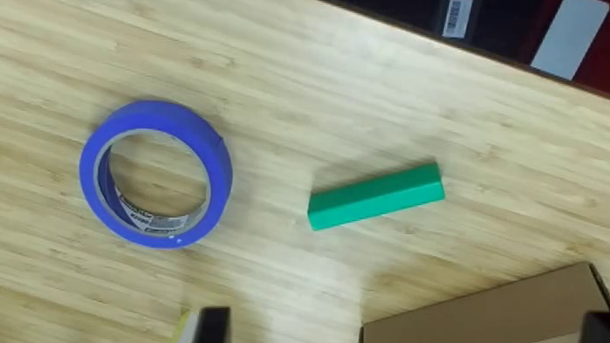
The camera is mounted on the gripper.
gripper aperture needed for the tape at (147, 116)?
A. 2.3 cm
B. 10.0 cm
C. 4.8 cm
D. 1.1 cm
B. 10.0 cm

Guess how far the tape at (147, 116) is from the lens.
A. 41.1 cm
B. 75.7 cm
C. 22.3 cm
A. 41.1 cm

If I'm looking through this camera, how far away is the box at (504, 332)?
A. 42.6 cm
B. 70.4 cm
A. 42.6 cm

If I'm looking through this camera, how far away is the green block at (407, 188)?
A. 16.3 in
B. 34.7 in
A. 16.3 in

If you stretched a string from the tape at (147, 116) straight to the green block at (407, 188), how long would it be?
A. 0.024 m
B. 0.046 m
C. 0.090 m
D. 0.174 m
D. 0.174 m

